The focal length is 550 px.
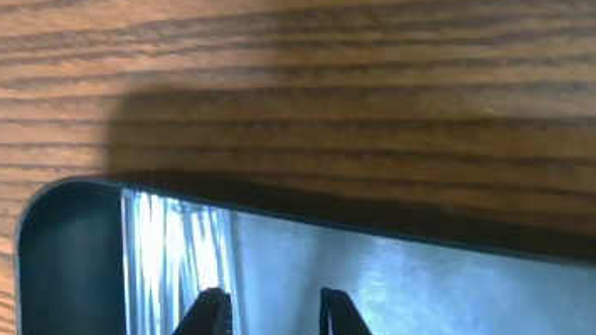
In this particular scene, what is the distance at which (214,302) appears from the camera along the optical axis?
0.300 ft

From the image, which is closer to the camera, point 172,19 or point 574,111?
point 574,111

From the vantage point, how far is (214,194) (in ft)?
0.563

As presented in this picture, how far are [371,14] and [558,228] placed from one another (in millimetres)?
77

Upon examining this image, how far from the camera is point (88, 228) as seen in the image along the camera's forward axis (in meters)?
0.160

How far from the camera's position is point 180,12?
0.539 ft

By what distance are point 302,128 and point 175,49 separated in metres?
0.046

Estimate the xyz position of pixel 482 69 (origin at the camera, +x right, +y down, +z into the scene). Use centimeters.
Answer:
(4.9, -2.6, 14.7)

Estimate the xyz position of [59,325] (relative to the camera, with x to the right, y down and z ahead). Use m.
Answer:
(-0.068, 0.045, 0.155)

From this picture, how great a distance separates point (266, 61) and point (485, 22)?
6.0cm

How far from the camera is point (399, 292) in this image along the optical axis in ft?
0.536

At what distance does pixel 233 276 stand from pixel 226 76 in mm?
62

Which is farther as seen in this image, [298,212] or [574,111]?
[298,212]

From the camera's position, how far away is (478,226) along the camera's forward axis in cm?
15.6

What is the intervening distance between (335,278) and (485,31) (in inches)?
3.21

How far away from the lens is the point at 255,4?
0.158 m

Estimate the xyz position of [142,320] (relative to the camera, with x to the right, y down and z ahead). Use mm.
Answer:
(-51, 50, 179)

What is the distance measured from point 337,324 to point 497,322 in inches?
3.60

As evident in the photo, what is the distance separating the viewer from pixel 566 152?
0.147m

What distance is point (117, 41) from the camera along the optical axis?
0.171 meters
